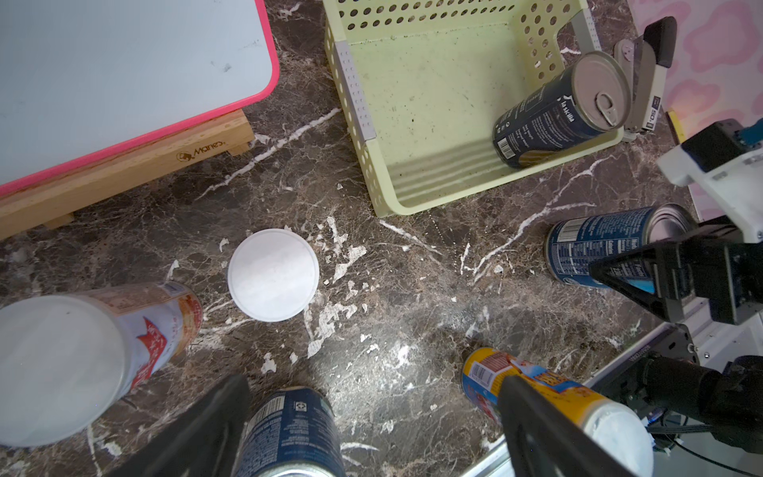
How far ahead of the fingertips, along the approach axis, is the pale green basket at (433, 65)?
About 0.33 metres
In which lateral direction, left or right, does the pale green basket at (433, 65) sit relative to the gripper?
Right
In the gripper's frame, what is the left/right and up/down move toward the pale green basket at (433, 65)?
Right 0.08 metres; up 0.12 metres
